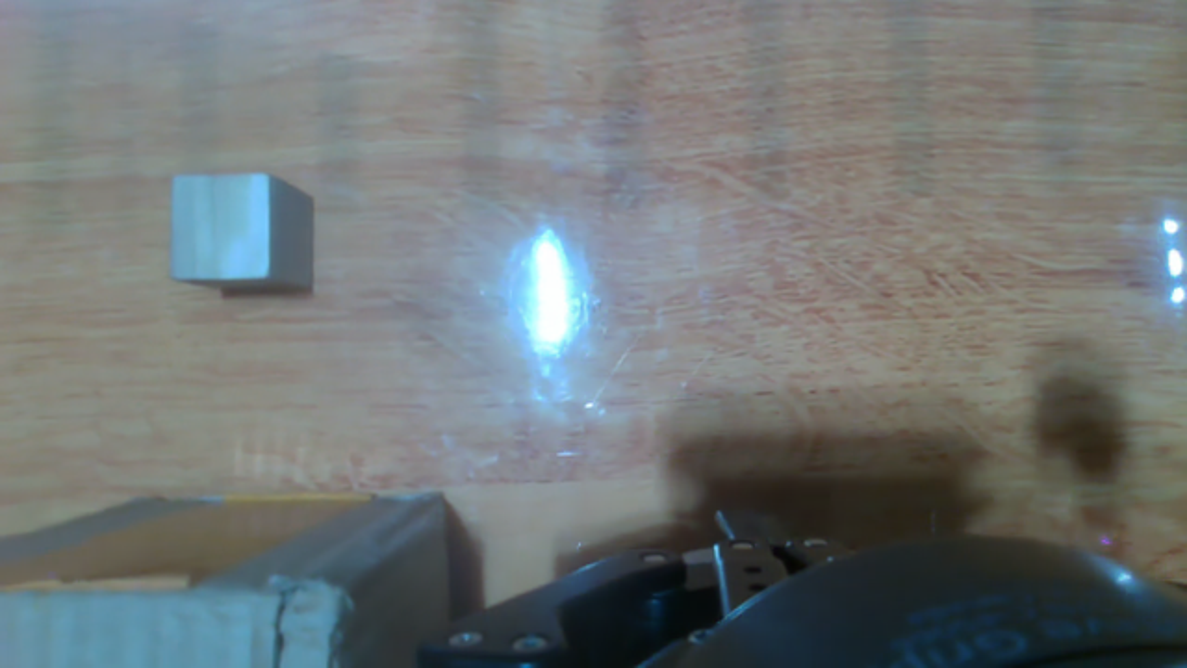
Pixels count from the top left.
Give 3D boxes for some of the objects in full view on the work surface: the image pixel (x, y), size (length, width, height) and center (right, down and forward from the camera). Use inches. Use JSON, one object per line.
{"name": "silver metal cube", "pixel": [249, 232], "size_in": [1.2, 1.2, 1.2], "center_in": [-4.0, -1.1, 9.9]}

